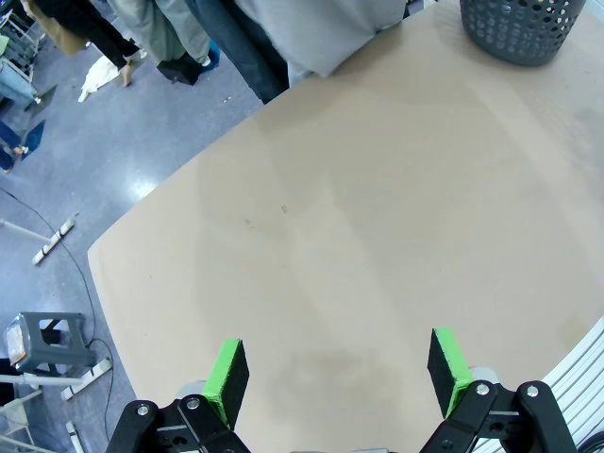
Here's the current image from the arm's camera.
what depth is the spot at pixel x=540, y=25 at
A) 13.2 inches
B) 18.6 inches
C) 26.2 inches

A)

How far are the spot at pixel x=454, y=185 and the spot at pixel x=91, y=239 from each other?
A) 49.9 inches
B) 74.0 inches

B)

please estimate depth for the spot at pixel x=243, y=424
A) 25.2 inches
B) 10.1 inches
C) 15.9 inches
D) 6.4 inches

C)

